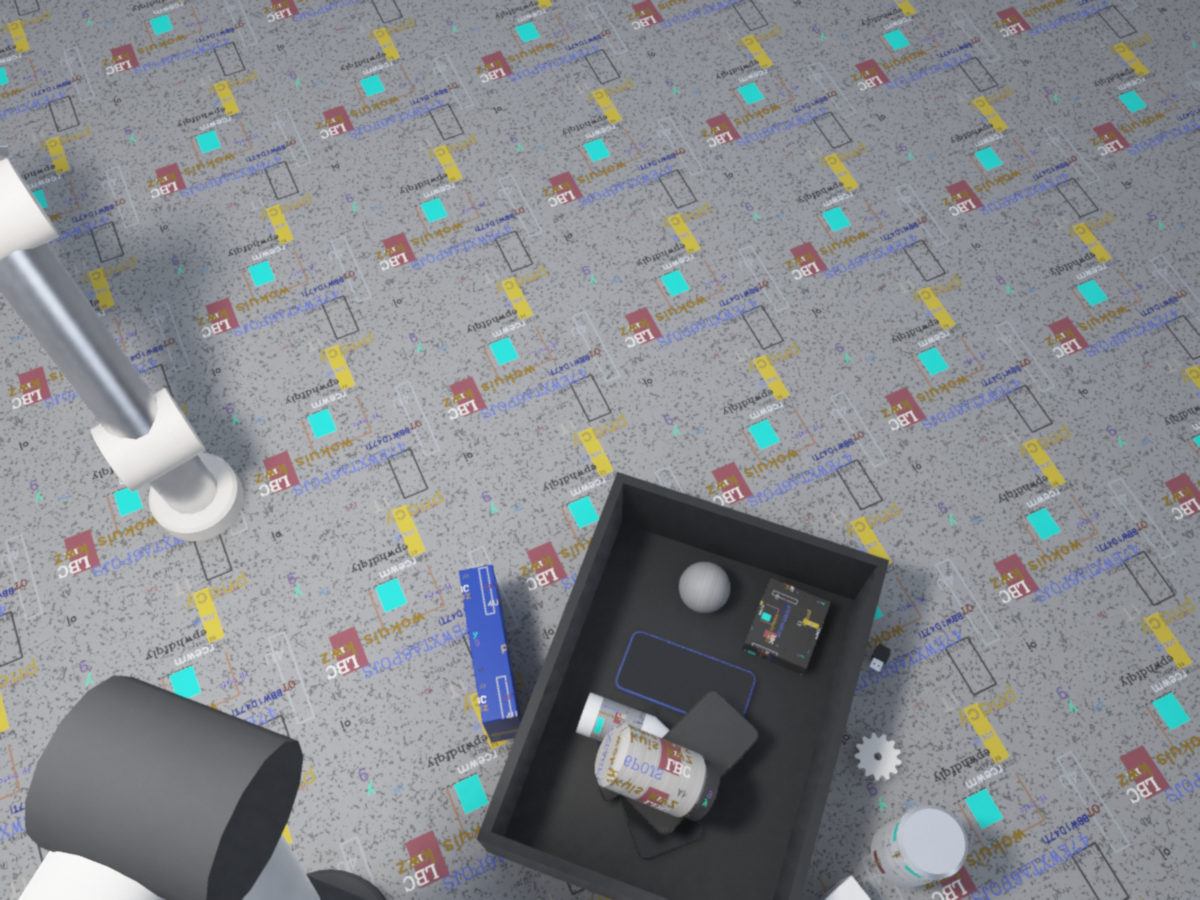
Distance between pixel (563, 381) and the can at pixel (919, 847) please 0.67 metres
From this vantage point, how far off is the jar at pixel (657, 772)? 1.06 metres
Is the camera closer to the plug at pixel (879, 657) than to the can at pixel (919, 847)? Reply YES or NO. NO
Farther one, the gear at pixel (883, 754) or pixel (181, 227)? pixel (181, 227)
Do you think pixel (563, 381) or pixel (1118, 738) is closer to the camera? pixel (1118, 738)
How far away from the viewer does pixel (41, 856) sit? 1.16 metres
